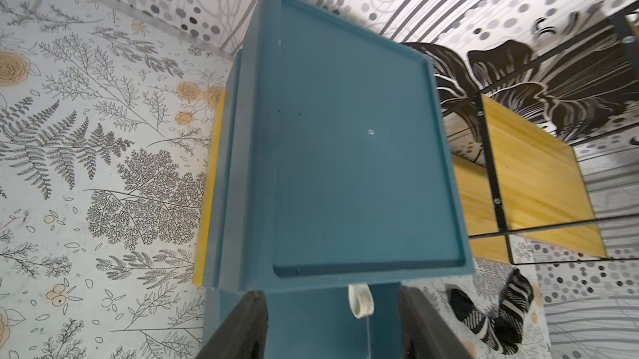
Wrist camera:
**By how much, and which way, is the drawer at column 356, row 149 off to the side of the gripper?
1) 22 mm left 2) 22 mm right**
2

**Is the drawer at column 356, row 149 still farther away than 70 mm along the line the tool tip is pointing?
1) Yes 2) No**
1

